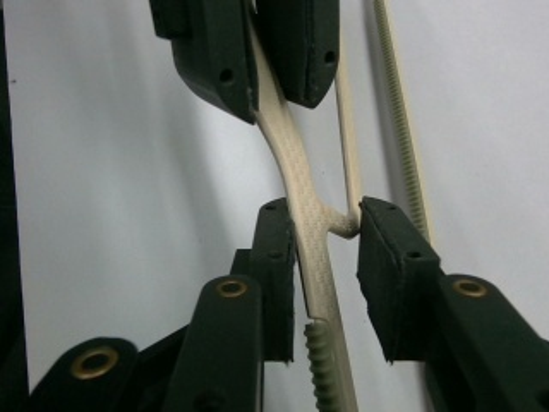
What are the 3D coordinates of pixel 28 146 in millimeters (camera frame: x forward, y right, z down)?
(130, -83, -20)

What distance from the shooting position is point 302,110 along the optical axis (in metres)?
0.17

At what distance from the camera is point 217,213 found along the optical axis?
13.8cm

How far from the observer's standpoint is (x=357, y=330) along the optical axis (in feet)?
0.44

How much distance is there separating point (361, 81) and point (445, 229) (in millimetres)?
84

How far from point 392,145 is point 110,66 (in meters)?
0.13

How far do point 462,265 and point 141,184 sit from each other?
135mm

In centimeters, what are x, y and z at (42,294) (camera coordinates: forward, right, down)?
(11.4, -6.9, 2.6)

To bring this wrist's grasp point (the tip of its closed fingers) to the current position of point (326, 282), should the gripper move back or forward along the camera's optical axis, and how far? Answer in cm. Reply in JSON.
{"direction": "back", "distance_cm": 3.6}

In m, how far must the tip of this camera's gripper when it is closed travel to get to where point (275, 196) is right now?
0.04

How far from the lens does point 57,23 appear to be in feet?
0.50

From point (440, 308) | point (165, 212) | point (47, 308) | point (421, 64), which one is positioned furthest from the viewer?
point (421, 64)

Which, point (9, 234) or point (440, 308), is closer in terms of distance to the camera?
point (440, 308)

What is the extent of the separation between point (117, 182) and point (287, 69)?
3.20 inches

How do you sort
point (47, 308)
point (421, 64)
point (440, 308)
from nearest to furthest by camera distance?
point (440, 308) → point (47, 308) → point (421, 64)

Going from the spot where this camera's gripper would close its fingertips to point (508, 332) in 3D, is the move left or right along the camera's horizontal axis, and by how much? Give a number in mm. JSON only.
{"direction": "right", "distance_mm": 19}

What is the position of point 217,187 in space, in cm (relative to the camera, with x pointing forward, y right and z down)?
(14.2, -2.1, -0.7)

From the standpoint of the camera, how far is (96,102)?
0.469ft

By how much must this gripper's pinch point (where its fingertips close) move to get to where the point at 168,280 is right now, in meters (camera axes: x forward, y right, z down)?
(0.012, -0.049, 0.018)

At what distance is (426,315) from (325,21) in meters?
0.06

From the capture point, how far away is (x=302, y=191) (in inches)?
3.25

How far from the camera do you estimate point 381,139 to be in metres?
0.17

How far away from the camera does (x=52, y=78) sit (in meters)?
0.14

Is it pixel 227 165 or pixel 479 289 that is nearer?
pixel 479 289

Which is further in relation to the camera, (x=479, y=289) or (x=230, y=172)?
(x=230, y=172)

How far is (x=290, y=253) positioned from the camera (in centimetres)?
7.6

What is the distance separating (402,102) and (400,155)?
3.1 cm
